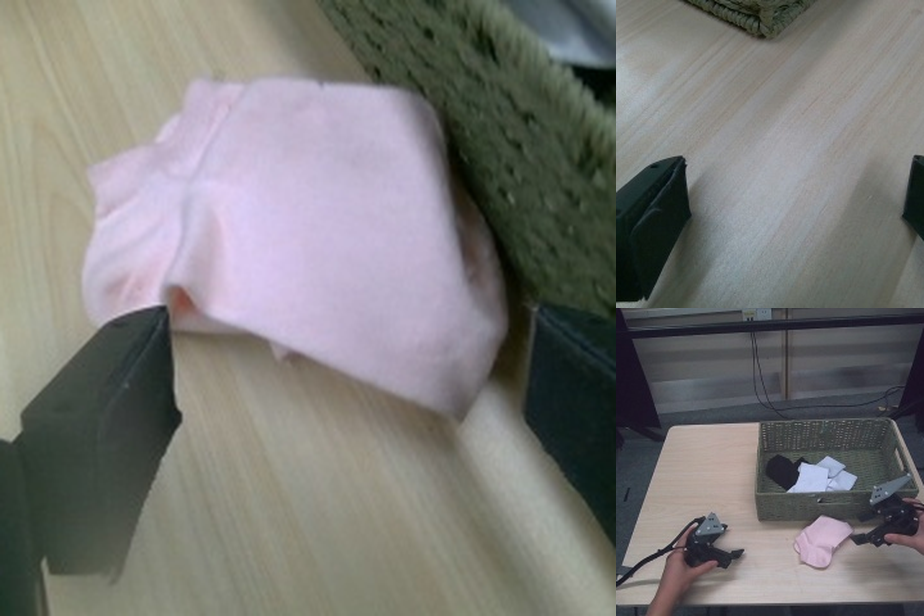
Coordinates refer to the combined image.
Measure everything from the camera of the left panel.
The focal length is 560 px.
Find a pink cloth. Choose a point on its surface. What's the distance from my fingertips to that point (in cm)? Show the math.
Where the fingertips would meet: pixel (346, 339), depth ≈ 11.2 cm
Pink cloth: pixel (298, 232), depth ≈ 16.1 cm
Forward = object depth − fingertip depth = 16.1 − 11.2 = 4.9 cm
Right of the fingertips ≈ -1.0 cm
Down from the fingertips ≈ -2.8 cm
Straight-line distance = √(forward² + right² + down²) = √(4.9² + (-1.0)² + (-2.8)²) = 5.7 cm
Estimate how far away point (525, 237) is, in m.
0.15
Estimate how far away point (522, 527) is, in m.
0.15
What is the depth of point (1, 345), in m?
0.20
